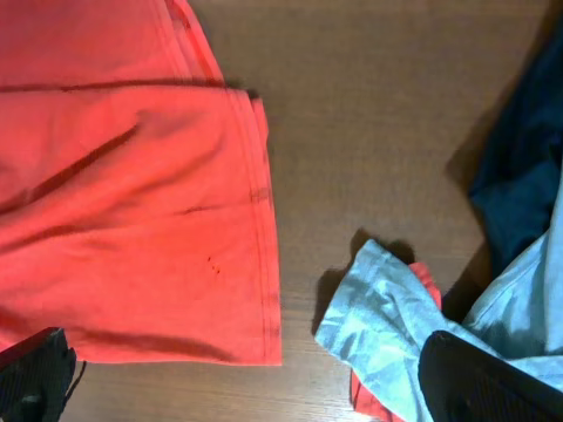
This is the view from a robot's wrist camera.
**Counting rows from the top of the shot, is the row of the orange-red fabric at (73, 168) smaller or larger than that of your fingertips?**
Smaller.

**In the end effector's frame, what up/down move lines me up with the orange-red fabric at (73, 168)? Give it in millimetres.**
down by 38

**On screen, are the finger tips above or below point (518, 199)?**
Below.

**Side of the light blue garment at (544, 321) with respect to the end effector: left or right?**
right

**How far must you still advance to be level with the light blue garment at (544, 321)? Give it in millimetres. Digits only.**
159

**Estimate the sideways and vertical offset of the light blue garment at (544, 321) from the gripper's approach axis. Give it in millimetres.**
right by 230, down by 128

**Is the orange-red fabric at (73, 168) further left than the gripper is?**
Yes.

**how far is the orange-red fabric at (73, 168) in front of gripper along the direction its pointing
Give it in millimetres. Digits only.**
257

